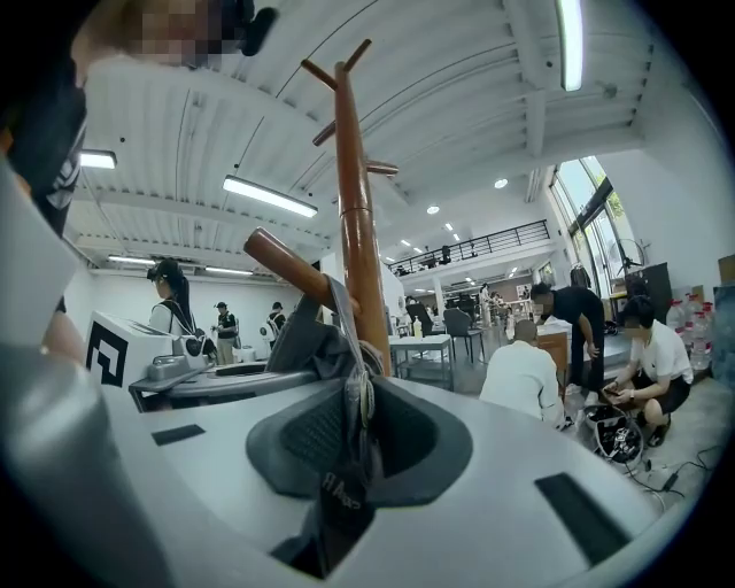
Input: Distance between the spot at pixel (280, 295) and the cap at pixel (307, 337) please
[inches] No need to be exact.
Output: About 196 inches.
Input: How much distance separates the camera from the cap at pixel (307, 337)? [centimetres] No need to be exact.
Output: About 12 centimetres.
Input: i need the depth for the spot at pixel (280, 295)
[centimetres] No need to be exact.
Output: About 453 centimetres.
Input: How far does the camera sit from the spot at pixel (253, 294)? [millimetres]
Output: About 4168 millimetres.
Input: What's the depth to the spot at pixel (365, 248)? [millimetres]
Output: About 144 millimetres.
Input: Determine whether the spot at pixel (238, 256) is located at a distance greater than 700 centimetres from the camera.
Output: No.
